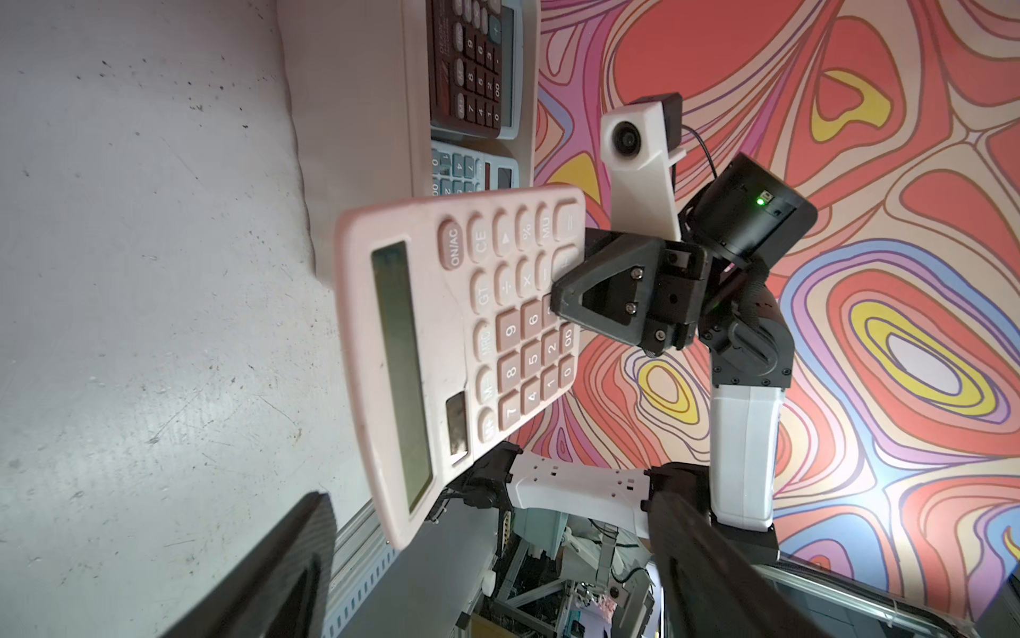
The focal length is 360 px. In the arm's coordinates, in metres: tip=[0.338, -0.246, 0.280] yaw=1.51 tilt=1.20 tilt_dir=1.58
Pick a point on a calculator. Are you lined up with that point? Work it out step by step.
Calculator: at (458, 346)
Going straight down, the gripper lands at: (37, 341)
Gap right in the picture ≈ 0.060 m
Gap up in the picture ≈ 0.009 m
Picture right, in the arm's axes = (cos(yaw), sin(yaw)) = (cos(1.51), sin(1.51)) = (0.061, 0.998)
Picture up, in the arm's axes = (-sin(yaw), cos(yaw)) = (-0.998, 0.061)
Move = gap right * picture right + gap up * picture up = 0.060 * (0.061, 0.998) + 0.009 * (-0.998, 0.061) = (-0.005, 0.060) m
Goal = tip + move = (0.338, -0.246) + (-0.005, 0.060) = (0.333, -0.186) m
Length of the move = sqrt((-0.005)^2 + 0.060^2) = 0.060 m
Lined up (within 0.02 m)? 0.060 >= 0.02, so no
